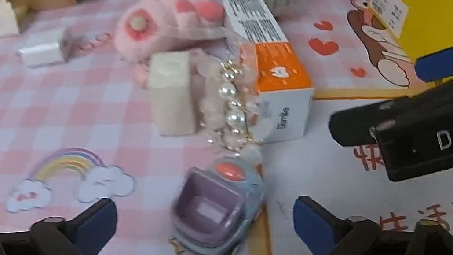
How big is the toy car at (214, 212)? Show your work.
Physical span ≈ 5.8 cm
Edge pixels: (196, 252), (238, 159)
Span in the image = √((238 - 196)² + (252 - 159)²) = 102 px
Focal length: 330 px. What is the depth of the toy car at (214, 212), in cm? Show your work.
Depth = focal length × physical span / span in the image = 330 × 5.8 / 102 = 18.8 cm
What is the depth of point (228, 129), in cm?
21.4
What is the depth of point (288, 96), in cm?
21.7
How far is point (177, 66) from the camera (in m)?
0.234
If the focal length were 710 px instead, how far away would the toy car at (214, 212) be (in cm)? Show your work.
Depth = focal length × physical span / span in the image = 710 × 5.8 / 102 = 40.4 cm
